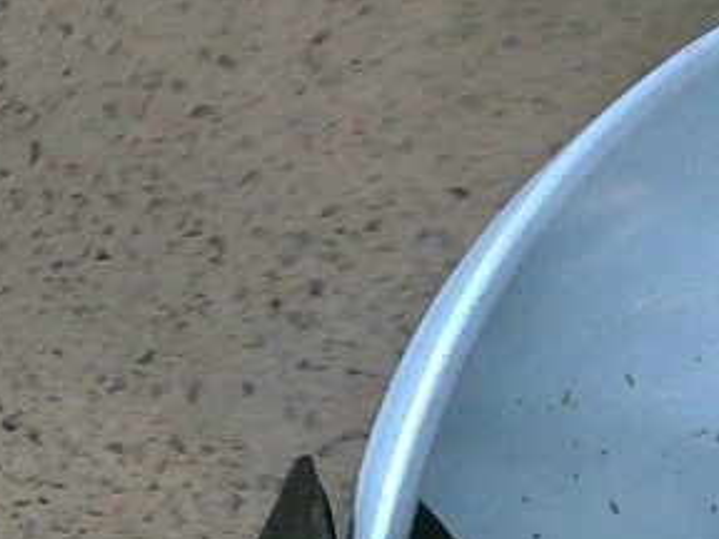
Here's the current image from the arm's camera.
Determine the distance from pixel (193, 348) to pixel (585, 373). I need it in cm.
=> 6.3 centimeters
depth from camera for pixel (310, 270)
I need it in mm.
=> 167 millimeters
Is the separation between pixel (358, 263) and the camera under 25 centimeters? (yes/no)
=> yes
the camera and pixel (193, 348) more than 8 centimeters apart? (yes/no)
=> yes
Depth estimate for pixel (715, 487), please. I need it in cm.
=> 13.8 centimeters
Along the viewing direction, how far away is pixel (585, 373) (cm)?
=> 12.9 centimeters
